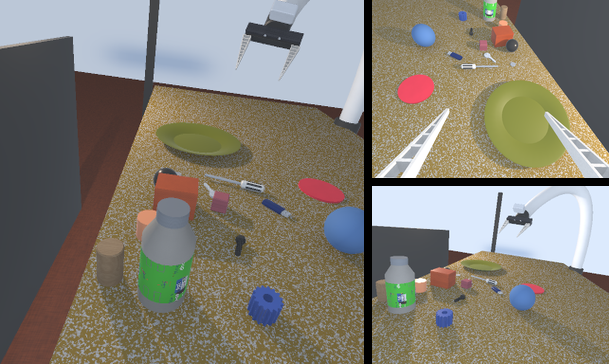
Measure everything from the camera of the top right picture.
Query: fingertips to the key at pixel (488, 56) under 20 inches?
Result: Yes
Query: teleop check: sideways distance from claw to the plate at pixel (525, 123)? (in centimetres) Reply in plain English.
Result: Centering the tool tip on the plate at pixel (525, 123) calls for a sideways translation of 7.9 centimetres to the right.
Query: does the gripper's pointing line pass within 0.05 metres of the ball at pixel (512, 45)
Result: No
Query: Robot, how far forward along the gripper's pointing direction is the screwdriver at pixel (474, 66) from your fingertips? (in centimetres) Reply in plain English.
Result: For the fingertips to be even with the screwdriver at pixel (474, 66), the arm must advance 25.4 centimetres.
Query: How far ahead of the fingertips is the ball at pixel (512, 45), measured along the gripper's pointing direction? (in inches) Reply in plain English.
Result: The remaining forward travel before the fingers are even with the ball at pixel (512, 45) is 12.2 inches.
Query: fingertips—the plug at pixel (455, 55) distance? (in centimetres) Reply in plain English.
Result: From the fingertips, the distance to the plug at pixel (455, 55) comes to 31.3 centimetres.
